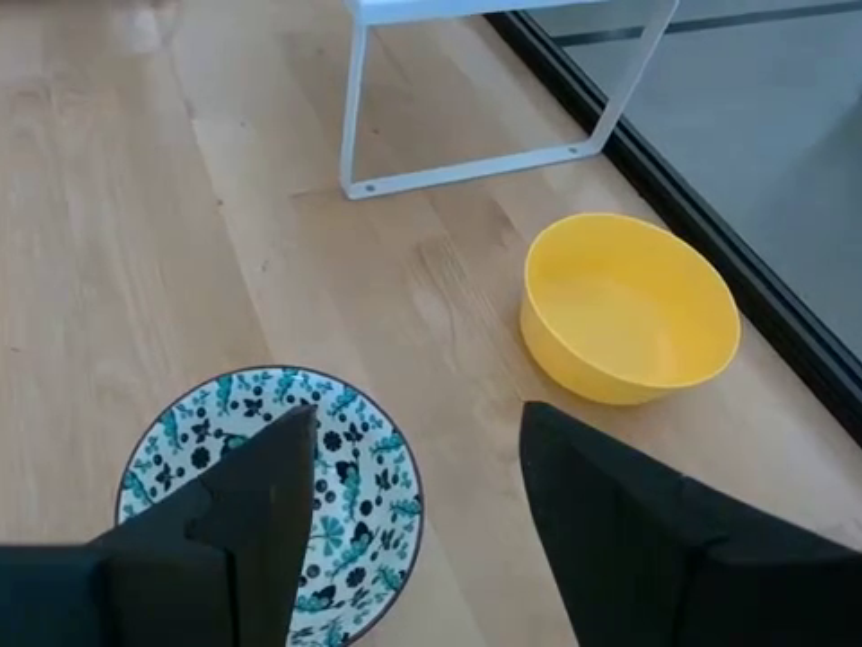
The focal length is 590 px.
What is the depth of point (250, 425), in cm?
27.5
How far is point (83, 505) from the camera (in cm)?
27.4
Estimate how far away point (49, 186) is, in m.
0.387
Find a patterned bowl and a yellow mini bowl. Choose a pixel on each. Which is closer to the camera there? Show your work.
Patterned bowl: pixel (369, 493), depth ≈ 26.5 cm
Yellow mini bowl: pixel (629, 317), depth ≈ 36.3 cm
Compare the depths: 26.5 < 36.3
Closer: patterned bowl
